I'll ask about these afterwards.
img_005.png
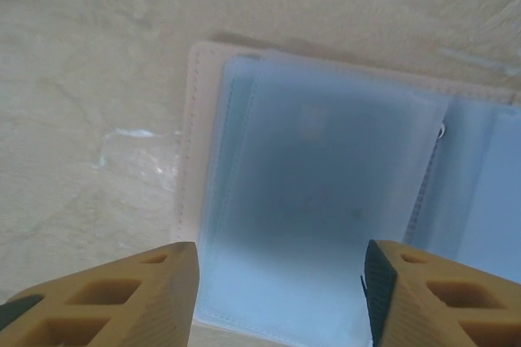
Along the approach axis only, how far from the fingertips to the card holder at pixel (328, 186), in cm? Approx. 2.8 cm.
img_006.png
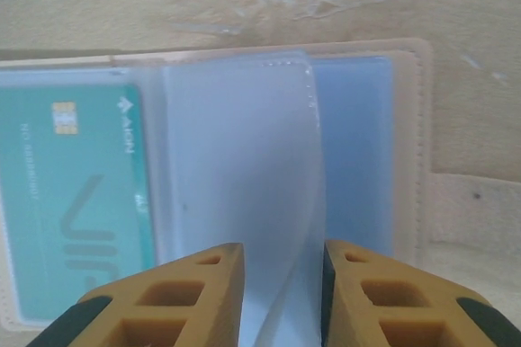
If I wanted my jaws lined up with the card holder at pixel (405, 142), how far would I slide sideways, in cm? Roughly 3.7 cm to the right for the card holder at pixel (405, 142).
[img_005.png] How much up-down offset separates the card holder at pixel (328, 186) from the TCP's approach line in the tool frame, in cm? Offset is 0.3 cm up.
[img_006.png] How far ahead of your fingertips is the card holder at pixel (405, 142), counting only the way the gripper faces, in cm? 2.6 cm or so.
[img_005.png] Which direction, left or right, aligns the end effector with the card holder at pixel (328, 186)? That's right.
